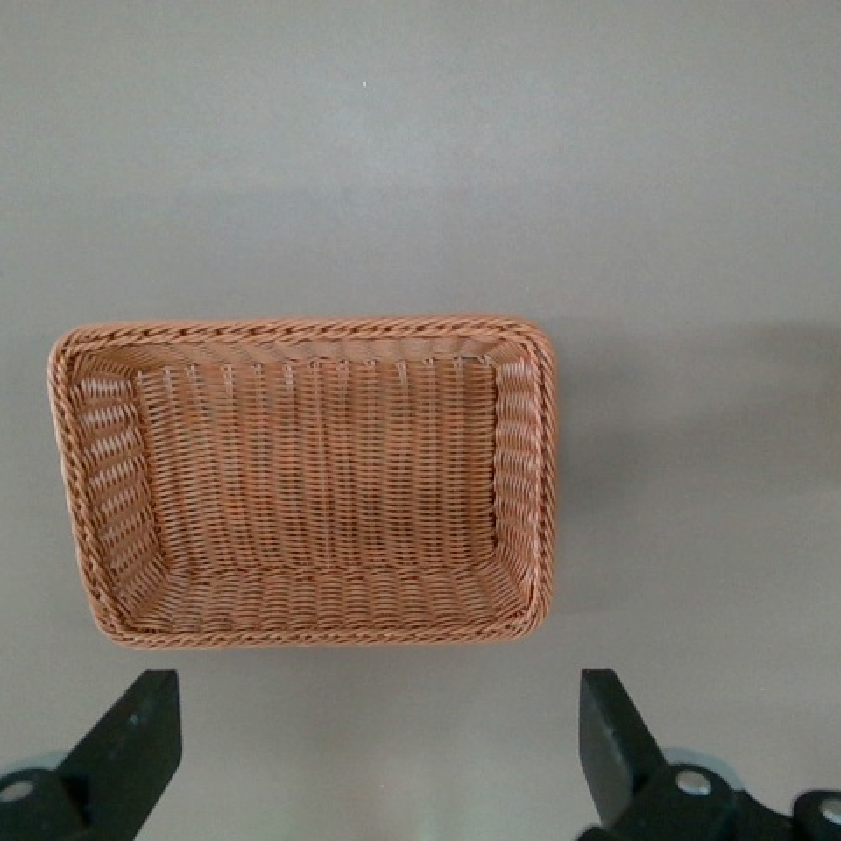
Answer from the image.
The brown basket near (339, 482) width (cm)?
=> 23.8 cm
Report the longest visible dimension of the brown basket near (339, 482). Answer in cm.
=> 33.9 cm
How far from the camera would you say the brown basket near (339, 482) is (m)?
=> 0.534 m
